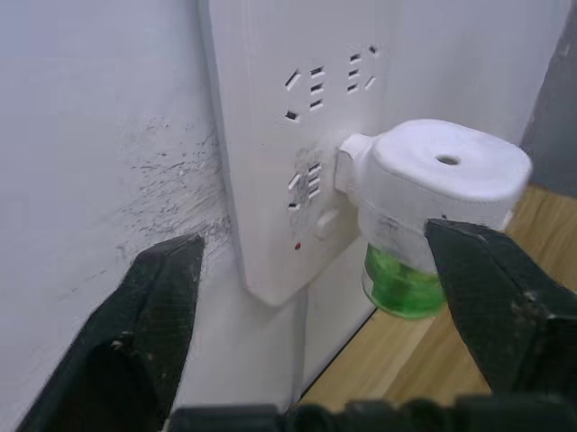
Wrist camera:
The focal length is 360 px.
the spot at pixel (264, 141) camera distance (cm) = 13.5
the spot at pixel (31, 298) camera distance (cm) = 11.4
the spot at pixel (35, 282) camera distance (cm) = 11.3
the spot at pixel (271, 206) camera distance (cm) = 15.2
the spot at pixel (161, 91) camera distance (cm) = 11.5
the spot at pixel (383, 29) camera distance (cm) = 15.4
